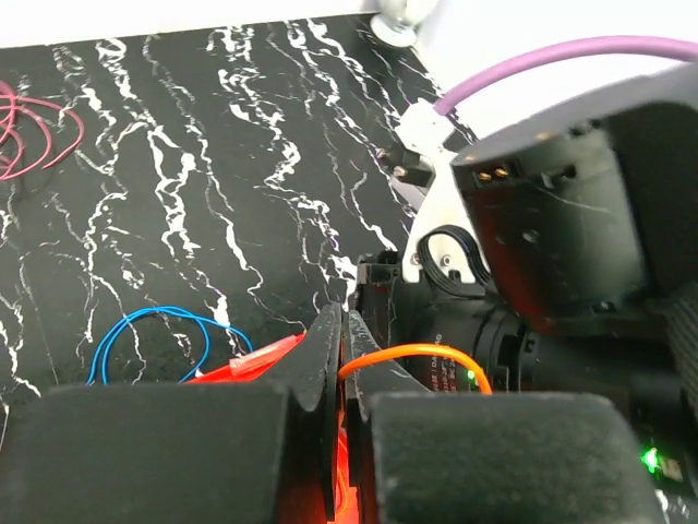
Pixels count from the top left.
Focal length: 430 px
Depth reading at point column 653, row 92?
[1] 29.2 centimeters [2] 13.2 centimeters [3] 19.6 centimeters [4] 8.9 centimeters
4
Depth reading at point column 105, row 298?
[1] 4.2 centimeters [2] 17.0 centimeters [3] 34.2 centimeters [4] 8.4 centimeters
3
Depth reading at point column 263, row 342?
[1] 8.5 centimeters [2] 36.1 centimeters [3] 17.5 centimeters
2
Depth reading at point column 668, row 296?
[1] 10.2 centimeters [2] 20.5 centimeters
1
Depth reading at point column 632, row 285?
[1] 4.6 centimeters [2] 10.4 centimeters [3] 6.9 centimeters
2
Depth reading at point column 349, row 133?
[1] 130.9 centimeters [2] 49.6 centimeters [3] 80.6 centimeters
2
